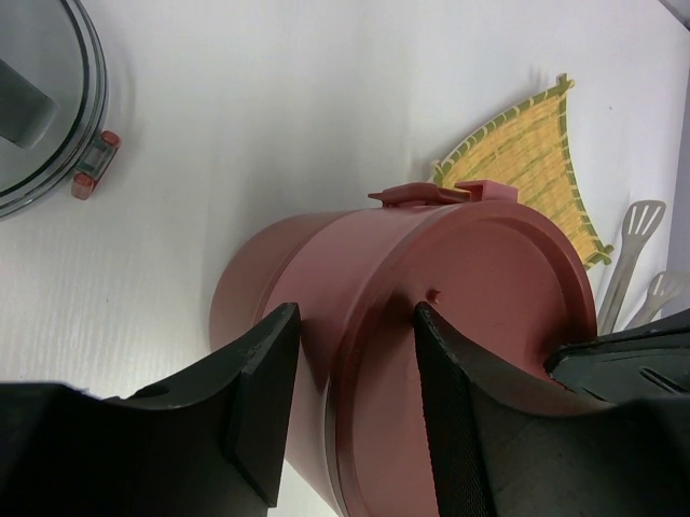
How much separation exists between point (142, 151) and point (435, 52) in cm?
24.9

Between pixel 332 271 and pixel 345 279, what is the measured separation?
0.033 feet

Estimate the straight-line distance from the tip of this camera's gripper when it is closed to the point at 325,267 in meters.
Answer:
0.020

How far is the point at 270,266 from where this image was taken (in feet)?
0.702

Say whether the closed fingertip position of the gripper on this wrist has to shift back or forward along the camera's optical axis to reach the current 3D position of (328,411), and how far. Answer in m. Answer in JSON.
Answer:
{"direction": "back", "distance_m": 0.023}

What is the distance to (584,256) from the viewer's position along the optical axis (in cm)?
48.1

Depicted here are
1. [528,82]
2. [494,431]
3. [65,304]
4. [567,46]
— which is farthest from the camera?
[567,46]

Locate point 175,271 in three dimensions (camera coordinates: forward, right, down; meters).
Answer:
(0.252, -0.105, 0.008)

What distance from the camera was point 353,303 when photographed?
5.06 inches

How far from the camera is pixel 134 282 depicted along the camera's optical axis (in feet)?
0.789

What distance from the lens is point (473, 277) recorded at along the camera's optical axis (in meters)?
0.164

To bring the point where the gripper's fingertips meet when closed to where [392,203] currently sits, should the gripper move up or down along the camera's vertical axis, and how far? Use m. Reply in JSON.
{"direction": "up", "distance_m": 0.045}

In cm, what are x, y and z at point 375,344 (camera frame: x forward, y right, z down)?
(13.7, 0.8, 2.8)

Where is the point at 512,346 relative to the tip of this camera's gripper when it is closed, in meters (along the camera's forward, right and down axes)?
(0.033, 0.070, 0.019)

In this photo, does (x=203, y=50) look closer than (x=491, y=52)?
Yes

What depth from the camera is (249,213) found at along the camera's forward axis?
0.904 feet

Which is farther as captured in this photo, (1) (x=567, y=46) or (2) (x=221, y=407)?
(1) (x=567, y=46)

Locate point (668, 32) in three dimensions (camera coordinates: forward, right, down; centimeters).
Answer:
(59.0, 45.0, -32.0)

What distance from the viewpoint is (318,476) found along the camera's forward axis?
138mm

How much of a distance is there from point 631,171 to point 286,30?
505 millimetres

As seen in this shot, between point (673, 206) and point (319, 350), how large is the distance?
735 mm

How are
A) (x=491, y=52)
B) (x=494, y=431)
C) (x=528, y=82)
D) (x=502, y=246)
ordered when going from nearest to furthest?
(x=494, y=431)
(x=502, y=246)
(x=491, y=52)
(x=528, y=82)

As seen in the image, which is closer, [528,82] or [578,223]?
[528,82]

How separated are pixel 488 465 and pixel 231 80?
26.4 centimetres

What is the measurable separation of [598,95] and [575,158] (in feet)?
0.302

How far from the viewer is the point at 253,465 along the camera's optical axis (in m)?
0.089

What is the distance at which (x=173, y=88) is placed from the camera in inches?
9.63
